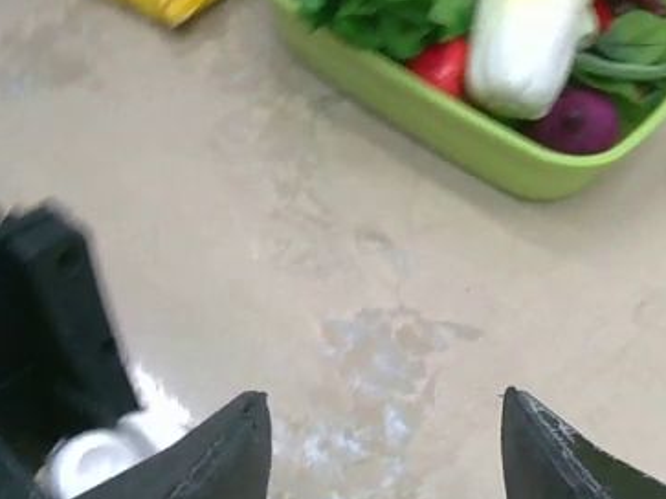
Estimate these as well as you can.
**distance camera the spot at 437,287**
538 mm

**Can you measure the spot at 235,28 to the spot at 415,358?**
355 mm

**Is the spot at 162,109 farther from the camera than the spot at 221,488? (Y/N)**
Y

**Distance to the spot at 235,28 exceeds distance to the spot at 415,358 by how much?**
173 mm

**Give me the depth of the spot at 578,349.**
515 mm

